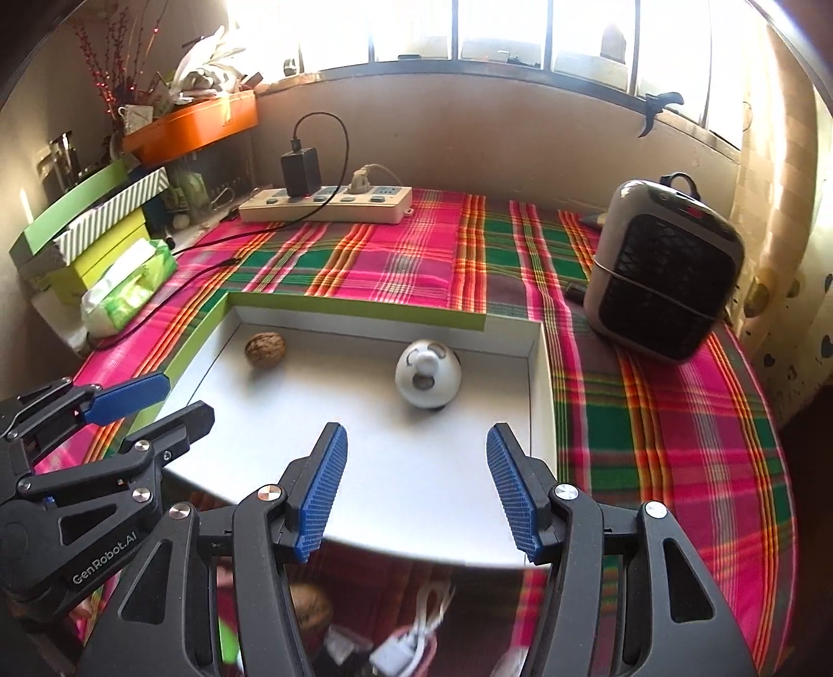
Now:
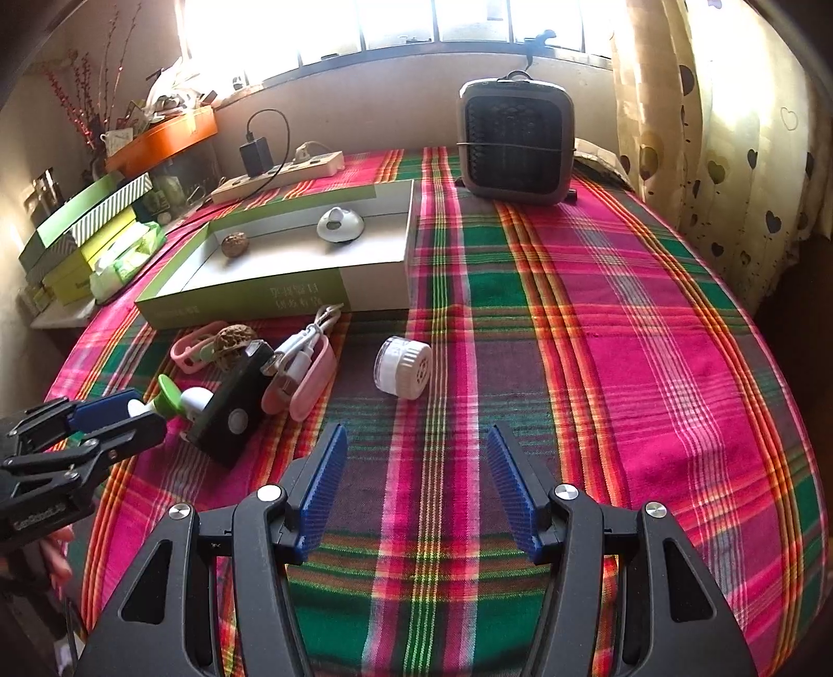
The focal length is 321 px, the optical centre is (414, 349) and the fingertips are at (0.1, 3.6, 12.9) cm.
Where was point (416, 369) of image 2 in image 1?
out of view
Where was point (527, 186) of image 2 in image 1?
[660, 345]
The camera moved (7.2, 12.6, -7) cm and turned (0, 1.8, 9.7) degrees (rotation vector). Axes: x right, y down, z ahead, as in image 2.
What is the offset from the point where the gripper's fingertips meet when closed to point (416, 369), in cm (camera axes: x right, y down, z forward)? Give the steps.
Same point in image 1: out of view, so can't triangulate
Depth by eye ≈ 14.2 cm
Right of the camera = (x − centre x) × depth / focal length = (416 − 414) × 14.2 / 321 = 0.1 cm
Down from the camera = (y − centre y) × depth / focal length = (369 − 349) × 14.2 / 321 = 0.9 cm
Offset = (right, down, depth) − fingertips = (0.1, 0.9, 14.2) − (0.1, 3.6, 12.9) = (0.0, -2.7, 1.3) cm
Would closing now pinch that exact spot? no
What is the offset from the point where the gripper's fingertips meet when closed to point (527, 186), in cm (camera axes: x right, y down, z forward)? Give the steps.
Same point in image 1: (660, 345)
Lens distortion: too large to triangulate
Depth by eye ≈ 27.3 cm
Right of the camera ≈ 11.1 cm
Down from the camera ≈ -16.1 cm
Offset = (right, down, depth) − fingertips = (11.1, -16.1, 27.3) − (0.1, 3.6, 12.9) = (11.0, -19.7, 14.4) cm
Would closing now pinch that exact spot? no
